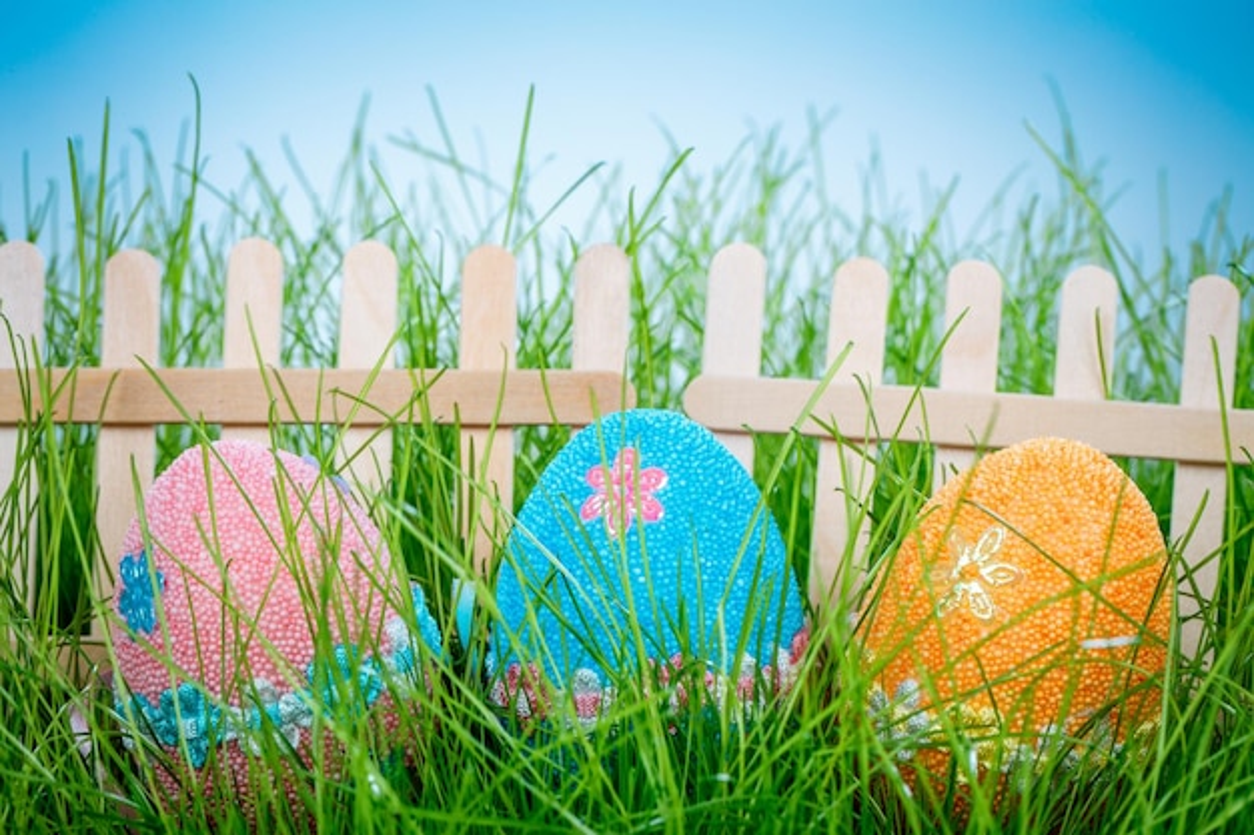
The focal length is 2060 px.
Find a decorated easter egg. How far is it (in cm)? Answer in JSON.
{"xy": [257, 621], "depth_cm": 30.7}
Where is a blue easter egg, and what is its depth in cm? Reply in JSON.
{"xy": [644, 573], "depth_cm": 31.7}
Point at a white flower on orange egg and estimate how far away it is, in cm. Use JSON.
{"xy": [974, 575], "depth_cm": 30.6}
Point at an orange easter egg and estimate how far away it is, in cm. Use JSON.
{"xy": [1020, 619], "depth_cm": 27.9}
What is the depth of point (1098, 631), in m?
0.300
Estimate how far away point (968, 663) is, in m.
0.302
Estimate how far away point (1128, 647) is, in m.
0.302
